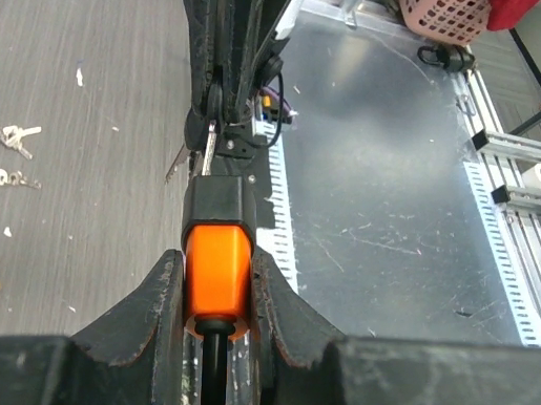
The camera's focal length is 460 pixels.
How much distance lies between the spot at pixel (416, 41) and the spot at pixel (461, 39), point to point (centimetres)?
8.0 centimeters.
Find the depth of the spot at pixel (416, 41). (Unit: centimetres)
92.4 centimeters.
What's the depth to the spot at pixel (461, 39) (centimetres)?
90.8 centimeters.
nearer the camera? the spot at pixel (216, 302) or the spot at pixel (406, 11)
The spot at pixel (216, 302).
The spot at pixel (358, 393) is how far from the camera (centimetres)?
3.5 centimeters.
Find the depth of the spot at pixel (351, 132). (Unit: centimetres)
72.7 centimeters.
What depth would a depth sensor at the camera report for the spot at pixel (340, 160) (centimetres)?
68.8 centimeters.
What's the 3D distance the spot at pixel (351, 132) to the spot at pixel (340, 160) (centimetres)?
6.4 centimeters.
